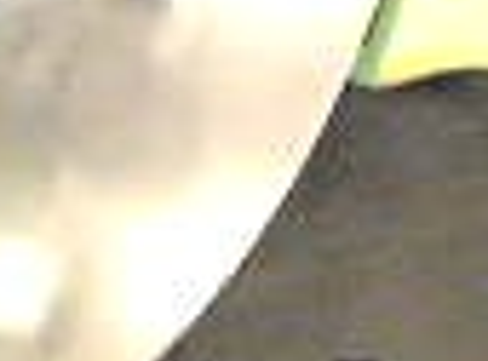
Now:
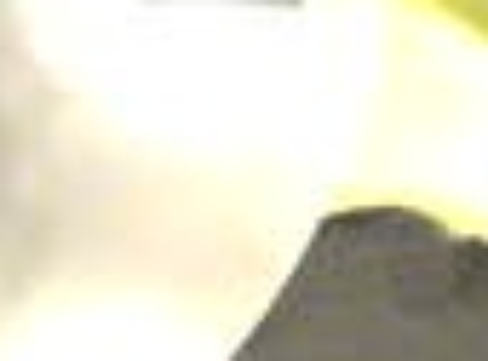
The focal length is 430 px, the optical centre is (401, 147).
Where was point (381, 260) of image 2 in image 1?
[481, 131]
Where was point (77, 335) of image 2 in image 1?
[25, 247]
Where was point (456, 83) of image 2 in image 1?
out of view
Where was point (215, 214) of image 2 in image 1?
[184, 62]
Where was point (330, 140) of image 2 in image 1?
out of view
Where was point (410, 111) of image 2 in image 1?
out of view
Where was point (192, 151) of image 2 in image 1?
out of view
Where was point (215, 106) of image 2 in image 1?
out of view
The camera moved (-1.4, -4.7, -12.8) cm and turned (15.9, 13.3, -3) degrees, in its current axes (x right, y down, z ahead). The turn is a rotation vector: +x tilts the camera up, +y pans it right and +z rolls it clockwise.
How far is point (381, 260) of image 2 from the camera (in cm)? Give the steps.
Match in image 1: (481, 131)
Lens distortion: small
With the camera's turn undone = (481, 131) rotated by (-15.9, -13.3, 3) degrees = (378, 254)
Shift in y = 254 - 260 = -6 px, too small to triangulate
Depth ≈ 139.0 cm
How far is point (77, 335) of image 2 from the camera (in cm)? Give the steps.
Match in image 1: (25, 247)
Lens distortion: too large to triangulate
Depth ≈ 23.7 cm
